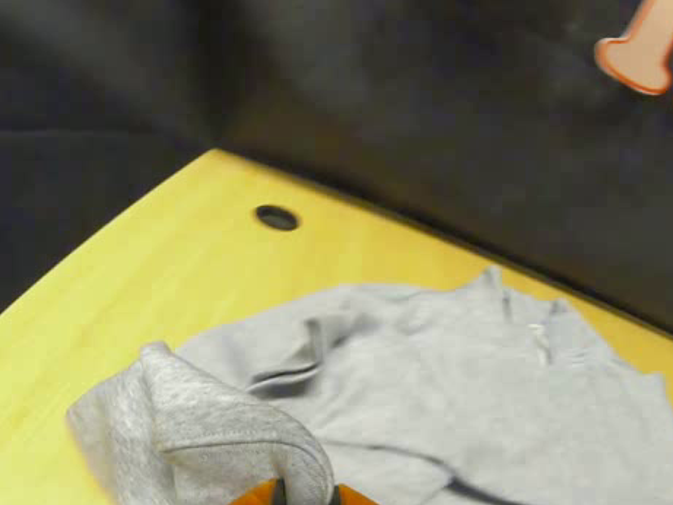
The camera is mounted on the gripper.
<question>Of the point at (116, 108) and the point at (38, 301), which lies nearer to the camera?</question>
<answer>The point at (38, 301)</answer>
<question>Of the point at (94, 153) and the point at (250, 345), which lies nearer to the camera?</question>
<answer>The point at (250, 345)</answer>
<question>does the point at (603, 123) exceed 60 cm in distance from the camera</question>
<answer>No</answer>
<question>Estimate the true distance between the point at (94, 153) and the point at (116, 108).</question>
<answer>Around 6.9 cm</answer>
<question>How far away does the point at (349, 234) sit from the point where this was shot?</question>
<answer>Around 51.1 cm</answer>
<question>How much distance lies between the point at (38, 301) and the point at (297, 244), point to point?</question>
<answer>Around 24.9 cm</answer>
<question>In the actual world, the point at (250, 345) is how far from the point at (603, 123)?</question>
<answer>Around 46.9 cm</answer>
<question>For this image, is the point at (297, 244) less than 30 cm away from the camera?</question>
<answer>No</answer>
